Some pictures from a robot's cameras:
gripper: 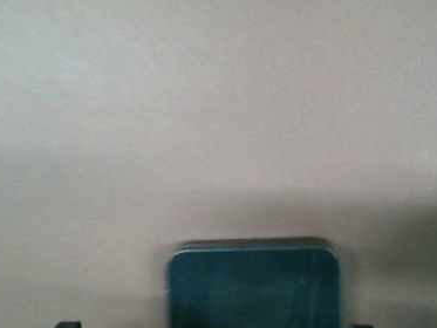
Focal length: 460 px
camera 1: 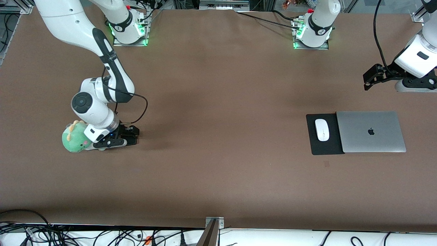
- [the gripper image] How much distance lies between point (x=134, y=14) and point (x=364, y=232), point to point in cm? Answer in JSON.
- {"result_cm": 13.6}
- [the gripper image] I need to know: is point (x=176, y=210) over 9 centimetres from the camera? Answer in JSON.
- {"result": true}
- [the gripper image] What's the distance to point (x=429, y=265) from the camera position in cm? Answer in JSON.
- {"result_cm": 18.8}
